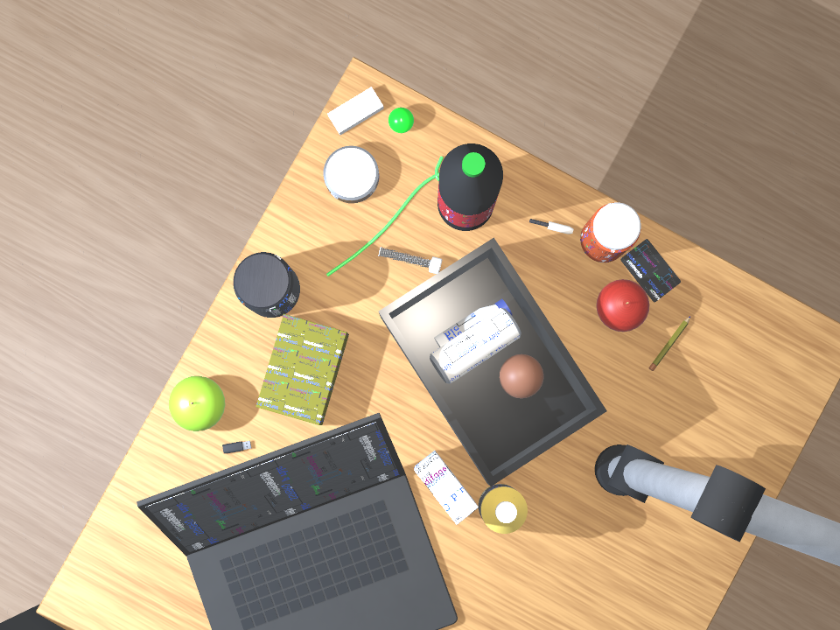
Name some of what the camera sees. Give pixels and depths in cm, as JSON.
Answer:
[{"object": "jar", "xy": [266, 284], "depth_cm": 187.9}, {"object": "ball", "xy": [401, 120], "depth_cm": 199.1}]

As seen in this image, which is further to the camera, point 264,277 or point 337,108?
point 337,108

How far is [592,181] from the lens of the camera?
2.810m

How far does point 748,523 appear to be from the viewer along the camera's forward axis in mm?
1381

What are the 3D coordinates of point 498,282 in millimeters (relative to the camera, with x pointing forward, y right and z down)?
(2007, 121, -51)

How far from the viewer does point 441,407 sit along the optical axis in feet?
6.151

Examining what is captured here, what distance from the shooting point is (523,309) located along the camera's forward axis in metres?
1.975

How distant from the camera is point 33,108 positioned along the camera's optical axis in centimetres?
282.5

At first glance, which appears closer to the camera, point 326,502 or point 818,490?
point 326,502

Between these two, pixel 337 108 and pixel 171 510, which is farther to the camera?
pixel 337 108

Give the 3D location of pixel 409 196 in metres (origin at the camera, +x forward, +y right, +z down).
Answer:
(2.018, -0.017, -0.184)

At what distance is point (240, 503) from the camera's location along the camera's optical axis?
1.871 meters

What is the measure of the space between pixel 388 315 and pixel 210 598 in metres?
0.510

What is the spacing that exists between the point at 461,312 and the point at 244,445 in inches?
15.32

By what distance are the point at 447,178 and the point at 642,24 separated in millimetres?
1242

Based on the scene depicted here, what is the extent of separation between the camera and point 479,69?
2.830 meters

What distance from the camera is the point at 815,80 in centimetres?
282.7

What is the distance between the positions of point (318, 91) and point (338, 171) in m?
0.885
